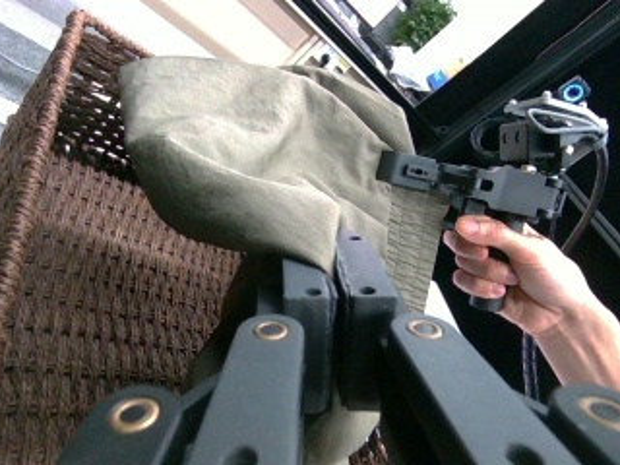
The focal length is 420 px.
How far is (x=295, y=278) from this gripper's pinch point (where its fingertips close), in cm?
2.6

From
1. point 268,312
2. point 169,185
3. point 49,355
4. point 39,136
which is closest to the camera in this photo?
point 268,312

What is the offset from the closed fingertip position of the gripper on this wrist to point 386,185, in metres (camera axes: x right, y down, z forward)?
(0.053, -0.043, 0.201)

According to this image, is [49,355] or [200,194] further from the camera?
[49,355]

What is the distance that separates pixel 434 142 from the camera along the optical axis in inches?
60.46

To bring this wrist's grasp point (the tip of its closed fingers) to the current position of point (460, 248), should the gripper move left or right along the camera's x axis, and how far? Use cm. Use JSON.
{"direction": "right", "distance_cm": 11.4}

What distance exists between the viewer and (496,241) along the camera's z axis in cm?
31.6

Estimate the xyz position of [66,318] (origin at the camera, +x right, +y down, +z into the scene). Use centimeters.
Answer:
(-16.6, 5.9, 27.7)

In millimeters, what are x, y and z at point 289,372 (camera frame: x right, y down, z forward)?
(-3, 20, 60)

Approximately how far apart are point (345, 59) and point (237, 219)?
1.36 m

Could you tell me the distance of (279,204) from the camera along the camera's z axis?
99mm

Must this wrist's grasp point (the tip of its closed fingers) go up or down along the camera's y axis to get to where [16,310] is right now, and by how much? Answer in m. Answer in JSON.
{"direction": "down", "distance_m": 0.042}

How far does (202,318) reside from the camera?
371 millimetres

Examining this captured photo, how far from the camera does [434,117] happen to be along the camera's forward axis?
4.999 ft

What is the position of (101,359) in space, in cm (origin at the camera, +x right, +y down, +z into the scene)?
(-14.3, 8.7, 27.9)

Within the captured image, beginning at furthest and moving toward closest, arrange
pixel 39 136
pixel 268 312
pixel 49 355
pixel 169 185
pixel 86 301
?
pixel 86 301
pixel 49 355
pixel 39 136
pixel 169 185
pixel 268 312

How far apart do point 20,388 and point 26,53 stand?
1.56 meters

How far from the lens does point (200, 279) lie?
0.40 m

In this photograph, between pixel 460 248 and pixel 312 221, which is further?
pixel 460 248

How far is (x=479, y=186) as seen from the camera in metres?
0.31

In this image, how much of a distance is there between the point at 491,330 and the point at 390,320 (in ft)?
4.67

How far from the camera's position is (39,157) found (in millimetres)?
192

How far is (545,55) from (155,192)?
61.03 inches

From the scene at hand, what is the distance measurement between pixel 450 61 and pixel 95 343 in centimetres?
264.5

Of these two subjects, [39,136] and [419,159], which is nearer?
[39,136]

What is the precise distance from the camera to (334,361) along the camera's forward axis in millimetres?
89
